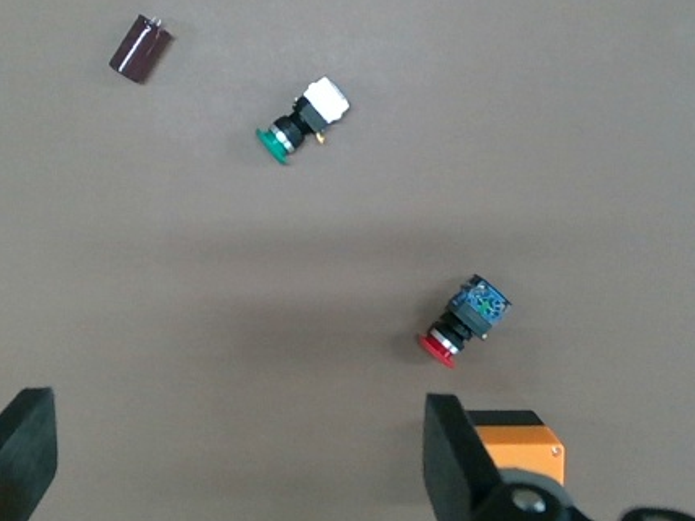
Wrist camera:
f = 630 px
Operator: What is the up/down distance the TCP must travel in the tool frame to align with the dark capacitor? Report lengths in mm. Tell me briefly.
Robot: Nudge it 134 mm up.
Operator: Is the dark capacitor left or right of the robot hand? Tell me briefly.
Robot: It's left for the dark capacitor.
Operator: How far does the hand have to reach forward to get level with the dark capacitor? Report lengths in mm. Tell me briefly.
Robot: 380 mm forward.
